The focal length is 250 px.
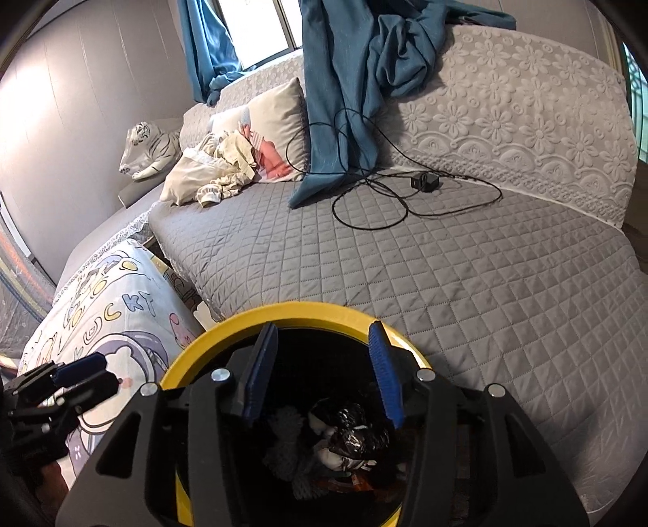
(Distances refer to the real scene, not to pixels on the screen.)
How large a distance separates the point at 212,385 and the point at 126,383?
0.907 feet

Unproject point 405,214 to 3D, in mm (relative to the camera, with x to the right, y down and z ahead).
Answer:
(179, -107, 518)

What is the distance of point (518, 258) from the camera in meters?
0.343

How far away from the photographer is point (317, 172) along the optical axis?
71.5 centimetres

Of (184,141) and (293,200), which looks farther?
(184,141)

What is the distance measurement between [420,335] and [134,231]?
5.047ft

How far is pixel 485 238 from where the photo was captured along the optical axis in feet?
1.316

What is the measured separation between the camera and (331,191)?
0.681 meters

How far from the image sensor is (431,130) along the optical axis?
57.3 cm

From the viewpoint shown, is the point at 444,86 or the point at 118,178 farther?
the point at 118,178

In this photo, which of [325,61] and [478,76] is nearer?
[478,76]

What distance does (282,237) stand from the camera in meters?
0.551

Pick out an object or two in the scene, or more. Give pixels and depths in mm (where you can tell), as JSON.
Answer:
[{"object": "blue curtain", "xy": [344, 101], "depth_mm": 675}, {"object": "black cable", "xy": [377, 211]}, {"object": "trash", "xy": [348, 438], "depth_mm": 271}, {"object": "grey quilted bed", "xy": [446, 264], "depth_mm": 382}]

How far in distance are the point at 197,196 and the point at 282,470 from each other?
942mm

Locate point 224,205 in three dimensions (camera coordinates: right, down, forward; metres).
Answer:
(-0.347, -0.202, 0.805)

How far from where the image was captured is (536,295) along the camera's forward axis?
281 millimetres

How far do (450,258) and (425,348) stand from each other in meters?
0.181

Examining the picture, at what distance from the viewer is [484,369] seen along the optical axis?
0.771 ft
